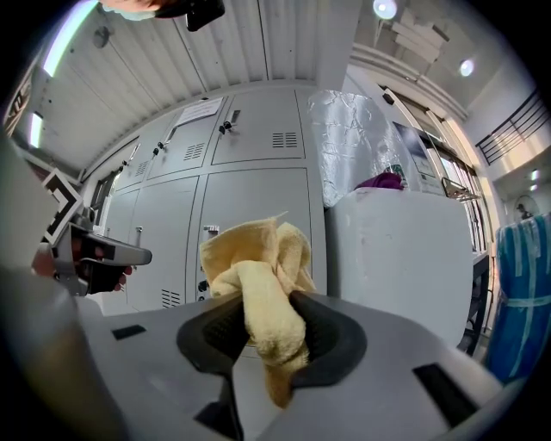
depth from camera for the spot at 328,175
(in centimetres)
35.5
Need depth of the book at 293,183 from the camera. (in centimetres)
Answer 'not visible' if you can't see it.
not visible
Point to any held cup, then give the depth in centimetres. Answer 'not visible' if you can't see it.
not visible
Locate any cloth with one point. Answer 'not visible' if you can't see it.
258,284
